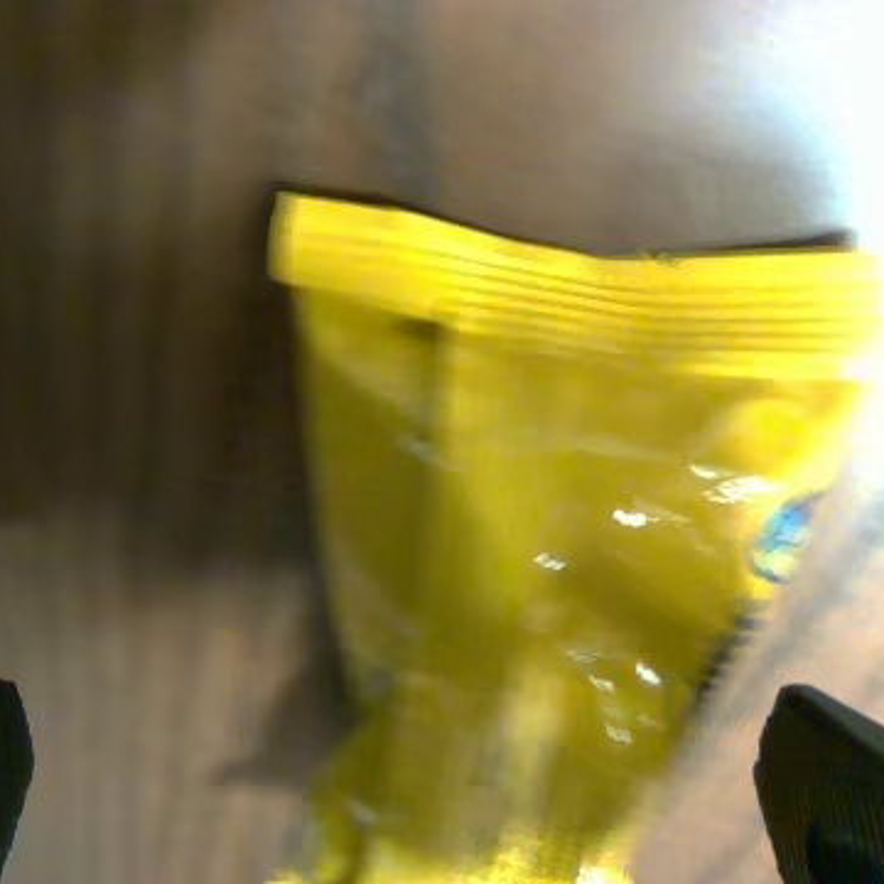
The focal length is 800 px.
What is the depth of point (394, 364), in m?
0.094
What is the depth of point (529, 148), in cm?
8.4
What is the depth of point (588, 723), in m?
0.111
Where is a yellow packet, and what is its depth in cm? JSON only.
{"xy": [580, 408], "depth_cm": 9.2}
